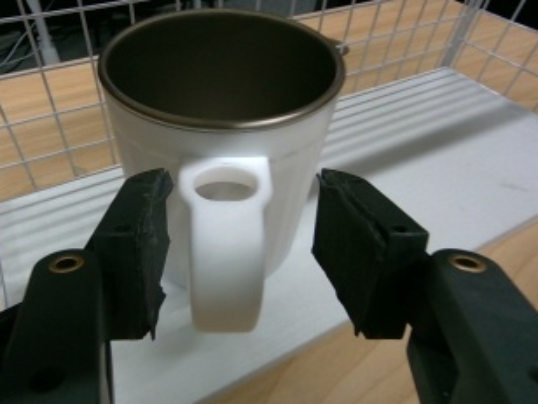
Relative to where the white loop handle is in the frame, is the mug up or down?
up
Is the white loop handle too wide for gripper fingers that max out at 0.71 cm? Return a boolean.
true
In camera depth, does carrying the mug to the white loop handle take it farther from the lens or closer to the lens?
closer
